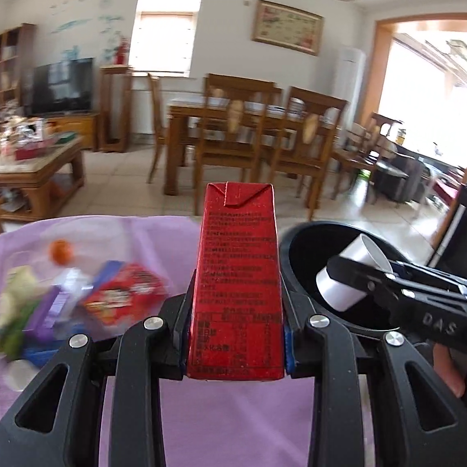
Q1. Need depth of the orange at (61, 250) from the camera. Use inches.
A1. 10.9 inches

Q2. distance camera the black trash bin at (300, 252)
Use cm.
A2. 42.6 centimeters

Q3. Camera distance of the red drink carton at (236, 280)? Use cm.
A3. 8.9 centimeters

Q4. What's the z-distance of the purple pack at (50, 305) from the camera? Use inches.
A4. 7.6 inches

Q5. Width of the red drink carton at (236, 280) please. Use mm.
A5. 31 millimeters

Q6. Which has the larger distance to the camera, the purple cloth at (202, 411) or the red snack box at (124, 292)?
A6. The red snack box

